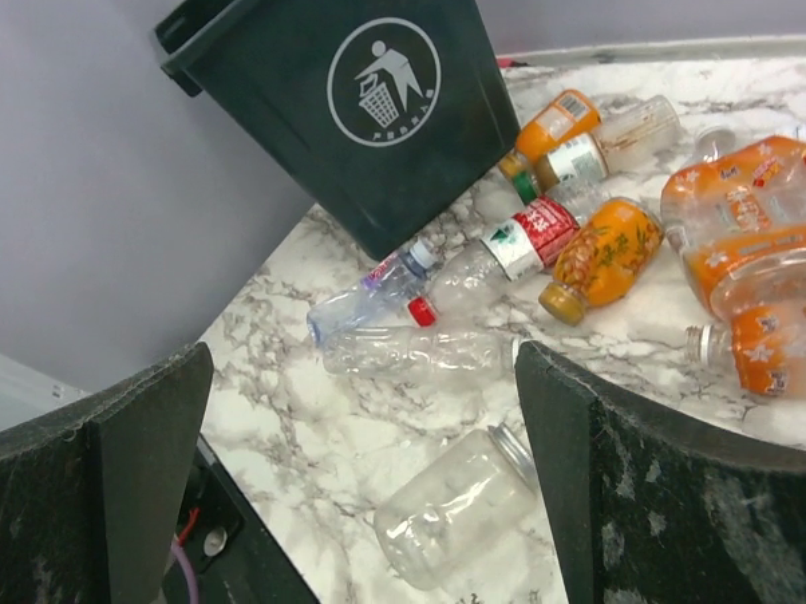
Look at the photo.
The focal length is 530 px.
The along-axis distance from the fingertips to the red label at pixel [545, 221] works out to 0.296 metres.
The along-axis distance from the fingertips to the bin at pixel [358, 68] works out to 0.425 metres.
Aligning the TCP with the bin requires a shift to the left.
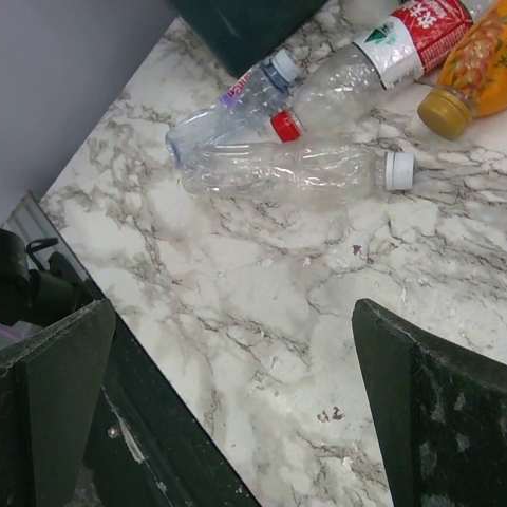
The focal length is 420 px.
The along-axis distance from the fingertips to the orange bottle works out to 0.221 metres.
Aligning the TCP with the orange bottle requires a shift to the right.
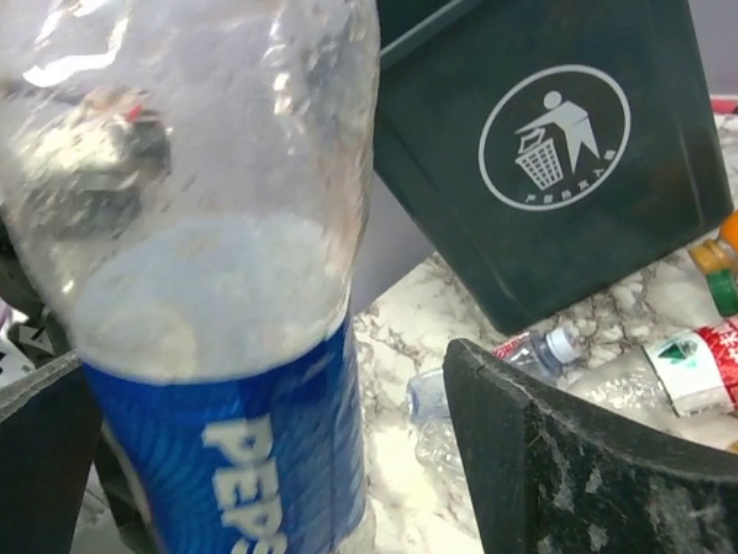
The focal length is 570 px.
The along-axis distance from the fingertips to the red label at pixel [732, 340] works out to 0.150 metres.
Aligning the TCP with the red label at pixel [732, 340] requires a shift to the right.
